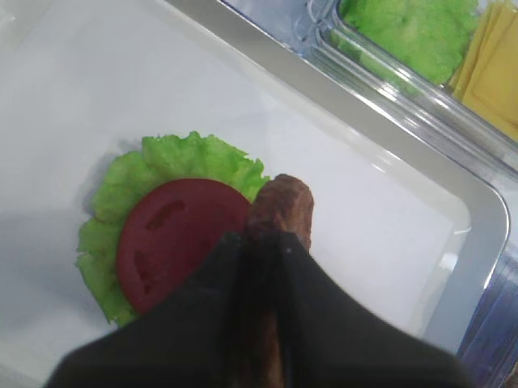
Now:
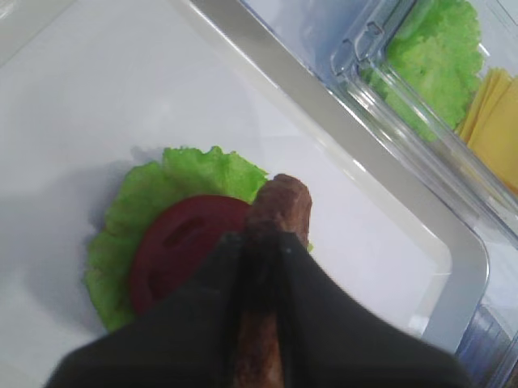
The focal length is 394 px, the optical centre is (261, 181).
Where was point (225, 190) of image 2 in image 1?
[206, 173]
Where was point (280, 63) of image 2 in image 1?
[251, 39]
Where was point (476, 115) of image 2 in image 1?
[476, 59]
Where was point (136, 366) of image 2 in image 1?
on the gripper
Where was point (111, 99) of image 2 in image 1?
[93, 100]
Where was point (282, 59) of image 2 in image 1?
[251, 35]
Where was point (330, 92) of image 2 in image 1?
[307, 62]
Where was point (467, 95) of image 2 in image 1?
[465, 36]
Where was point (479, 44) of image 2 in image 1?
out of view
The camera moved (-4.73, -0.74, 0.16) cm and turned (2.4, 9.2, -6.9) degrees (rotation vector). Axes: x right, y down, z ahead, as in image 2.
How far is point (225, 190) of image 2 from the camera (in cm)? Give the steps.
In image 1: (206, 173)
Lens distortion: small
With the camera's turn undone = (206, 173) rotated by (-2.4, -9.2, 6.9) degrees = (140, 179)
Shift in x = 140 - 225 = -85 px
Pixels from centre = 140 - 261 = -121 px
Depth = (focal length * move right - pixels from centre * move ahead) / shift = (394 * (-4.73) - (-121) * 0.16) / (-85) = (-1863.62 - (-19.36)) / (-85) = -1844.26 / (-85) = 21.7 cm
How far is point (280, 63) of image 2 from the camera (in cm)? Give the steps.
In image 1: (251, 39)
Lens distortion: small
With the camera's turn undone = (251, 39) rotated by (-2.4, -9.2, 6.9) degrees = (204, 52)
Shift in x = 204 - 280 = -76 px
Pixels from centre = 204 - 261 = -57 px
Depth = (focal length * move right - pixels from centre * move ahead) / shift = (394 * (-4.73) - (-57) * 0.16) / (-76) = (-1863.62 - (-9.12)) / (-76) = -1854.5 / (-76) = 24.4 cm
